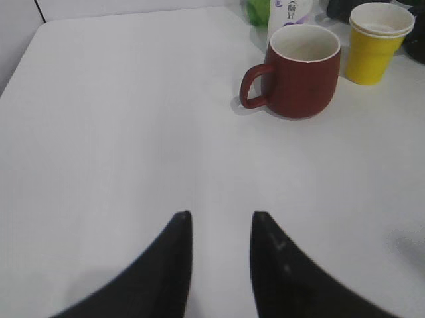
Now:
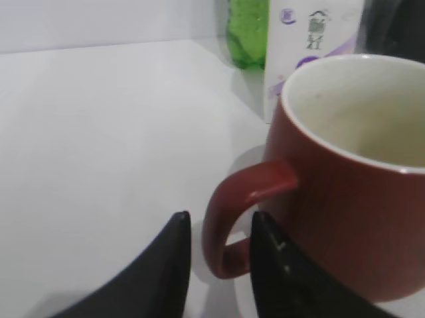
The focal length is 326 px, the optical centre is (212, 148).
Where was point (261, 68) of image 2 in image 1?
[266, 26]
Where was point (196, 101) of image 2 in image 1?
[230, 44]
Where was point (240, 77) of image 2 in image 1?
[254, 31]
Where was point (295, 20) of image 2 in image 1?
[281, 5]
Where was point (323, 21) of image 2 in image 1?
[294, 6]
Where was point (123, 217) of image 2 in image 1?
[204, 91]
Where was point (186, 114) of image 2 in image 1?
[225, 50]
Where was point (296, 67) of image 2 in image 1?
[282, 26]
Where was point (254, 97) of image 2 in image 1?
[261, 42]
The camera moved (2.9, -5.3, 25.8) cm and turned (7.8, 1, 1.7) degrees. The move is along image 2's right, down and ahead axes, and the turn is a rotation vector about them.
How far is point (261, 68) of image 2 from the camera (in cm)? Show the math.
In image 1: (266, 26)
Lens distortion: small
With the camera's turn undone = (266, 26) rotated by (-7.8, -1, -1.7) degrees = (255, 73)
Shift in x = 255 - 261 = -6 px, too small to triangulate
Estimated depth: about 30.9 cm
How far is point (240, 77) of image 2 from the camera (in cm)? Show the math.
In image 1: (254, 31)
Lens distortion: small
With the camera's turn undone = (254, 31) rotated by (-7.8, -1, -1.7) degrees = (244, 78)
Shift in x = 244 - 240 = 4 px, too small to triangulate
Estimated depth: about 29.7 cm
